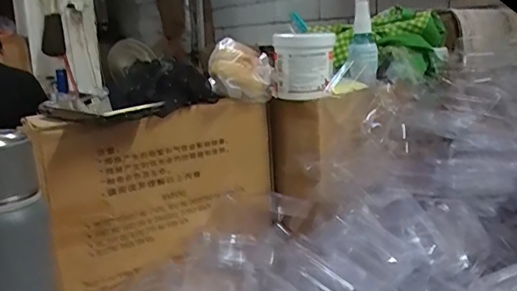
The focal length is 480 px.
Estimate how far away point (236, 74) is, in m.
0.562
